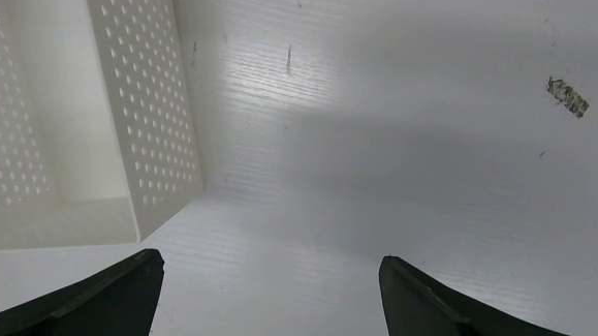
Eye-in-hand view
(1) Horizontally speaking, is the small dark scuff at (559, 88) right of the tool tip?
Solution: yes
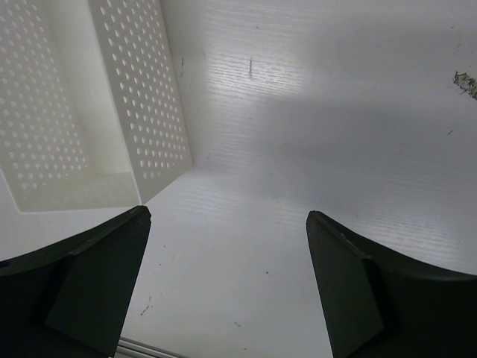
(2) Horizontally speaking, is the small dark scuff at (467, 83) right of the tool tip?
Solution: yes
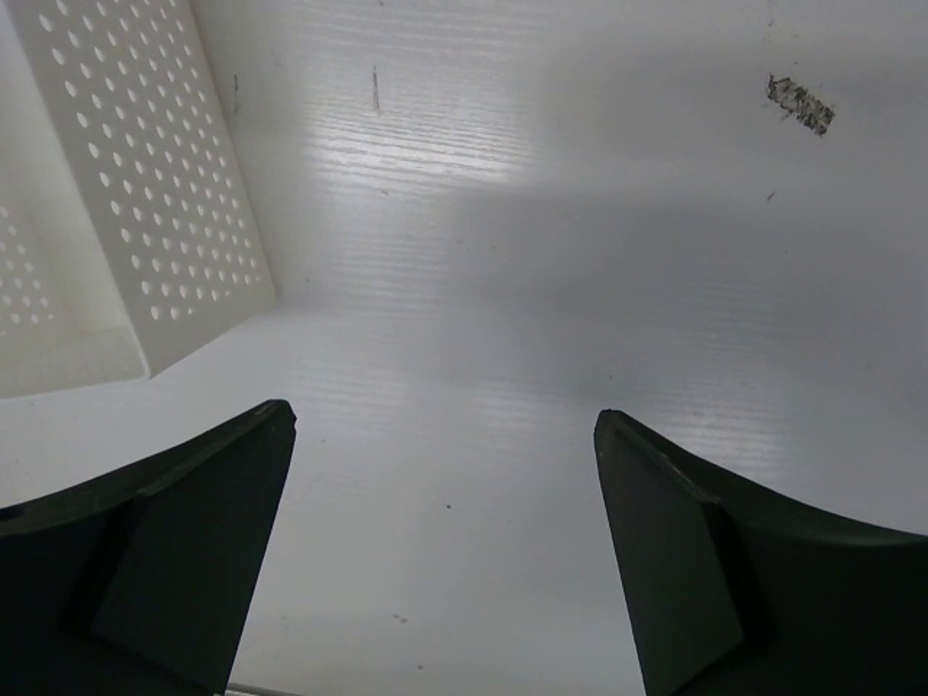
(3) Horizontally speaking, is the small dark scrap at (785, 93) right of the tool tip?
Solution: yes
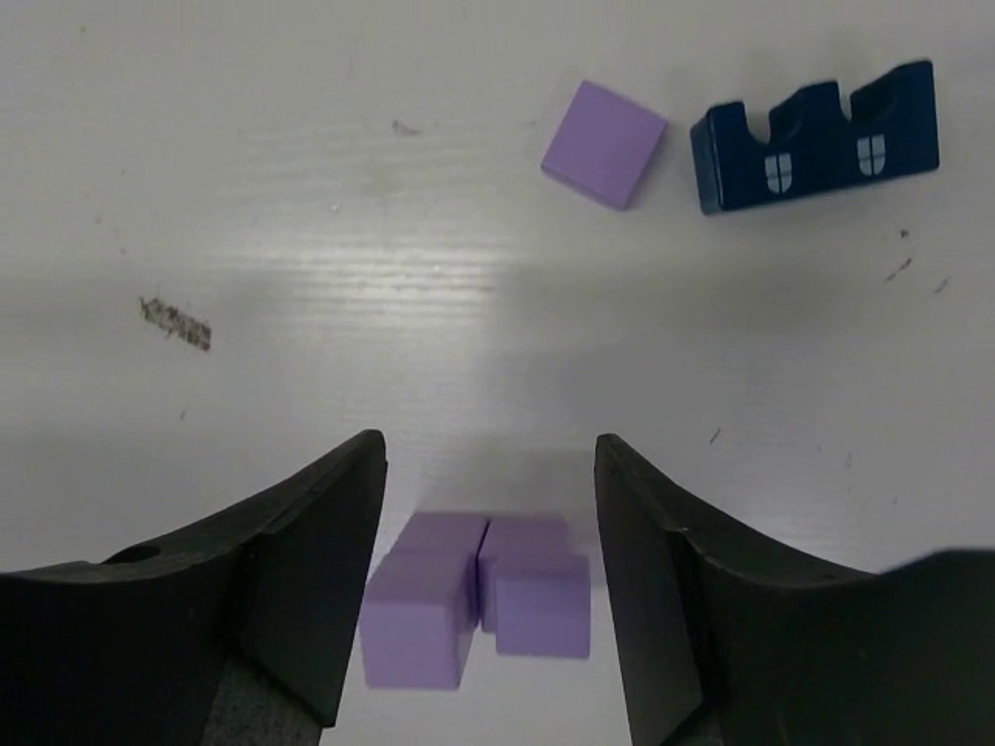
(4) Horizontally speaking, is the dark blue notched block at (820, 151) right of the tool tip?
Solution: yes
